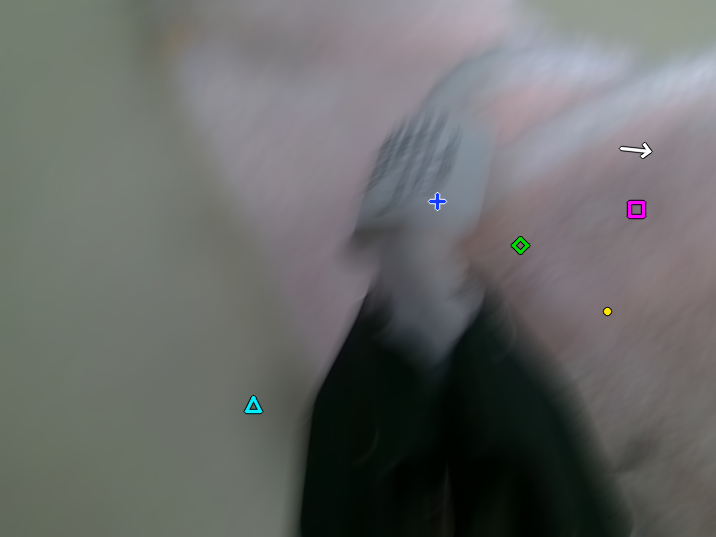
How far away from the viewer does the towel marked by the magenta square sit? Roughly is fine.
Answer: About 9 centimetres.
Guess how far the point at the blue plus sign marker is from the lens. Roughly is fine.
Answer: About 7 centimetres.
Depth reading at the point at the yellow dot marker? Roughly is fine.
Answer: About 8 centimetres.
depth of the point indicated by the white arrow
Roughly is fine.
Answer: About 10 centimetres.
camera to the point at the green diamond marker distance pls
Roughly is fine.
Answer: About 9 centimetres.
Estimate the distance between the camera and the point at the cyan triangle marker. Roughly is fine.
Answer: About 11 centimetres.
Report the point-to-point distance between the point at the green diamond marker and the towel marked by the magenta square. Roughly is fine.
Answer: About 2 centimetres.
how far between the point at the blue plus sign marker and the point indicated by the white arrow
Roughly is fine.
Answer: About 5 centimetres.
